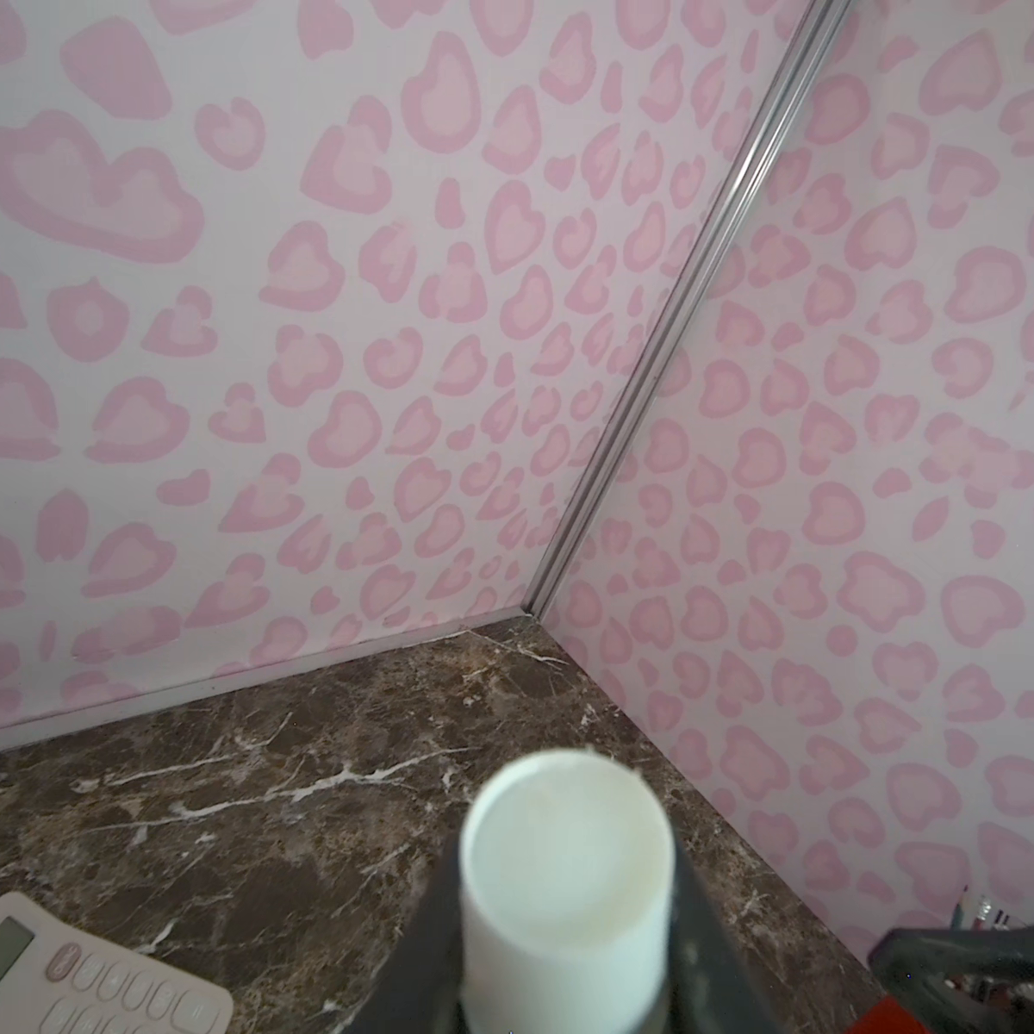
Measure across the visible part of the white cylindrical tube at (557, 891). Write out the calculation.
Actual size ≈ 2.2 cm
Edge pixels: (460, 891), (671, 891)
Apparent size = 671 - 460 = 211 px
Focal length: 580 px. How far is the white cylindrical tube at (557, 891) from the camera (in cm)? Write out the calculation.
Distance from the camera = focal length * actual size / apparent size = 580 * 2.2 / 211 = 6.0 cm
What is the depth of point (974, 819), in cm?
61.3
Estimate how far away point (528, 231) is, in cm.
55.7
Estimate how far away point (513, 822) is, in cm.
6.6
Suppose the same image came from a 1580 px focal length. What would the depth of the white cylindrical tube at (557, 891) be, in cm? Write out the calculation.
Distance from the camera = focal length * actual size / apparent size = 1580 * 2.2 / 211 = 16.5 cm
